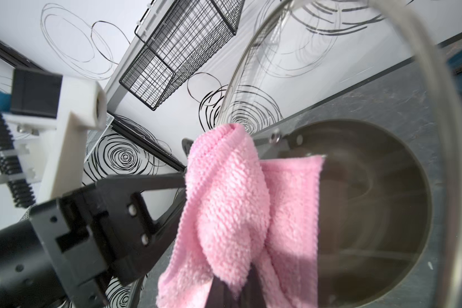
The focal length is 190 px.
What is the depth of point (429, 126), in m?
0.33
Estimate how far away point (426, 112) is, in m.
0.34
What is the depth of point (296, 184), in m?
0.09
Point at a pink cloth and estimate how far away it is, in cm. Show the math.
Position in the image: (249, 218)
Endpoints: (178, 229), (317, 232)
Span in pixels = √((317 - 178)² + (232 - 229)²) = 139 px
Actual span ≈ 6.4 cm
Distance from the camera = focal length · actual span / span in pixels = 190 · 6.4 / 139 = 8.7 cm
